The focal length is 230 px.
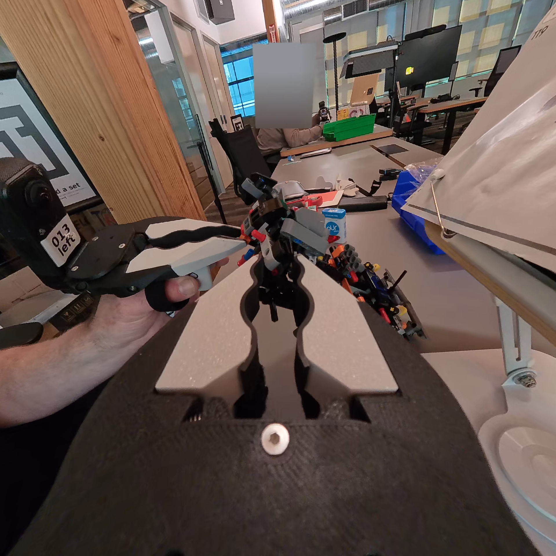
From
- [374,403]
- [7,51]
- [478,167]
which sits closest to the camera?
[374,403]

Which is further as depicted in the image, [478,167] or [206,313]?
[478,167]

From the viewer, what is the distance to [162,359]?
7.0cm

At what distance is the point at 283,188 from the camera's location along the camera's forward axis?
95.4 cm

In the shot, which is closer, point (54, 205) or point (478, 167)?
point (478, 167)

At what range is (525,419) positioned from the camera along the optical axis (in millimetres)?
206

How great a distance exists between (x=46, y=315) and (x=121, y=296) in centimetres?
195.4

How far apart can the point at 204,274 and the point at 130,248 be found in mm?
73

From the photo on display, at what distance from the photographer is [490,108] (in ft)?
0.661

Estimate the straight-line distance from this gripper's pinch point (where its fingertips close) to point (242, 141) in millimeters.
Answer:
1073

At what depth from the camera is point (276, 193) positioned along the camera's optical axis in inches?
6.76

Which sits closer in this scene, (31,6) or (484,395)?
(484,395)

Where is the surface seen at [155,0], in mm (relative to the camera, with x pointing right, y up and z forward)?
(-1511, 3417, 2875)

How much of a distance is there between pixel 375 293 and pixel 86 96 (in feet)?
2.144

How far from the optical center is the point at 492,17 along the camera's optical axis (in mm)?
4769

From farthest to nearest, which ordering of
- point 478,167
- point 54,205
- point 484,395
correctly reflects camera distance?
point 484,395
point 54,205
point 478,167

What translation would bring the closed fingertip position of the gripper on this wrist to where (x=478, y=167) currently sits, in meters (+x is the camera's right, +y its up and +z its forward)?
(0.145, 0.065, 0.016)

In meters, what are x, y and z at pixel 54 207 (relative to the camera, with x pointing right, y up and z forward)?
(-0.183, 0.058, 0.191)

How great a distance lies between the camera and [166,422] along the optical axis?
0.056 m

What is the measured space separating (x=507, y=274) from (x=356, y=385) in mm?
116

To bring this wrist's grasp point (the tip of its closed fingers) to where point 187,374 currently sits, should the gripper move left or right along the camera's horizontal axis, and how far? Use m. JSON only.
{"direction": "left", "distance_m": 0.026}

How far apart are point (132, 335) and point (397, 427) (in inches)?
10.19

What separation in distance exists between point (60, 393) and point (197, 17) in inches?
235.04

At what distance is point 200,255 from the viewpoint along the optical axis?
0.647 feet

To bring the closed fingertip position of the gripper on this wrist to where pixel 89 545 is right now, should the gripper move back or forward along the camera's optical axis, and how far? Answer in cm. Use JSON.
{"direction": "back", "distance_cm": 11.6}

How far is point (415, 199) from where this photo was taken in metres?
0.237

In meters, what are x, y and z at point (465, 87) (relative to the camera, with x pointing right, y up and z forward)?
(3.768, 3.826, 4.695)
